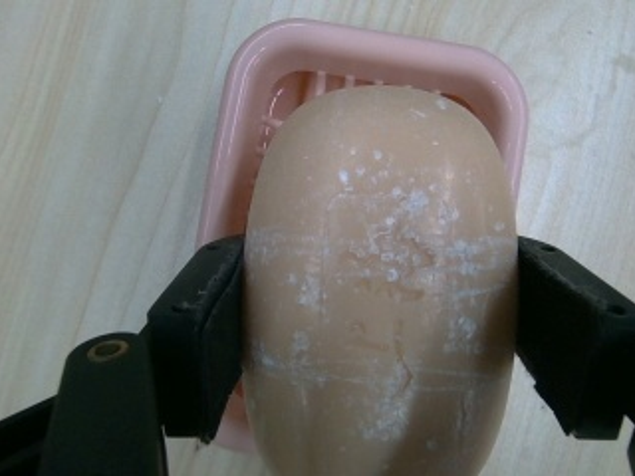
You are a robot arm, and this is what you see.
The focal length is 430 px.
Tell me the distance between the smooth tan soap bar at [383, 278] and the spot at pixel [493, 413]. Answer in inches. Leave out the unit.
1.4

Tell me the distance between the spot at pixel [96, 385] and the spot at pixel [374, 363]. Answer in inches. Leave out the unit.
1.7

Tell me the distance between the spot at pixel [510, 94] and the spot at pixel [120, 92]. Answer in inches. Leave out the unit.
5.1

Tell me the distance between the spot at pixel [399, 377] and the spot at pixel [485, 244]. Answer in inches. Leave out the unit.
1.1

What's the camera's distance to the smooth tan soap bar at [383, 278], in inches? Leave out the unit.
2.9

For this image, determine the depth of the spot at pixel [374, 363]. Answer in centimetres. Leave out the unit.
7.4

